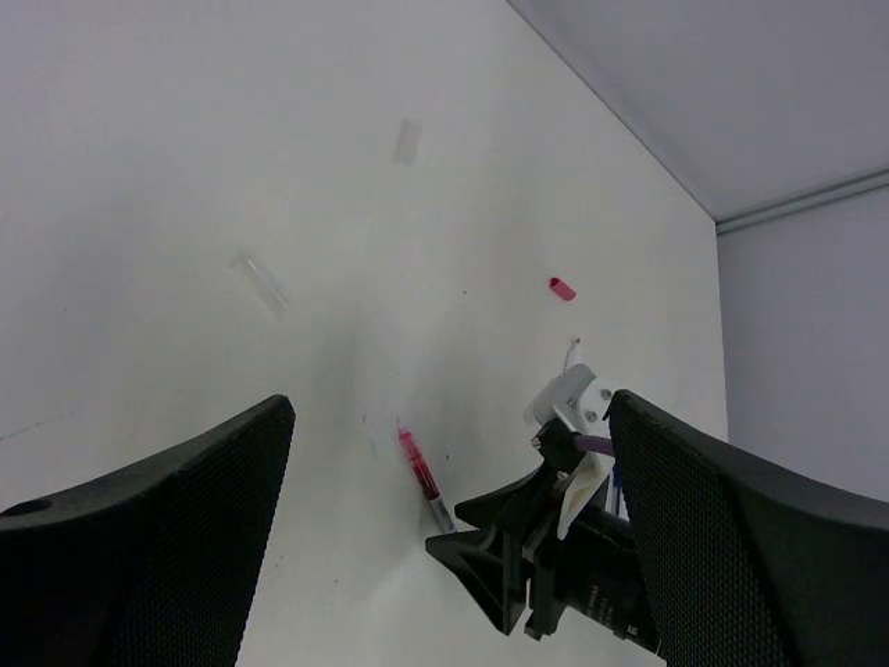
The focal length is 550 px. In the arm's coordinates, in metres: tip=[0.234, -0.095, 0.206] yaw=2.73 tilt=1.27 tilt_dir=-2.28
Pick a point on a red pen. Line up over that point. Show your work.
Red pen: pixel (418, 471)
Spot straight below the gripper: (193, 443)
Offset right in the image ≈ 0.156 m
Offset up in the image ≈ -0.013 m
Image right, in the arm's axes = (cos(yaw), sin(yaw)) = (cos(2.73), sin(2.73)) = (-0.916, 0.400)
Image up, in the arm's axes = (-sin(yaw), cos(yaw)) = (-0.400, -0.916)
Move = offset right * image right + offset up * image up = 0.156 * (-0.916, 0.400) + (-0.013) * (-0.400, -0.916) = (-0.138, 0.074) m
Goal = tip + move = (0.234, -0.095) + (-0.138, 0.074) = (0.096, -0.021) m
Length of the move = sqrt((-0.138)^2 + 0.074^2) = 0.157 m
Already lined up (within 0.02 m)? 0.157 >= 0.02, so no
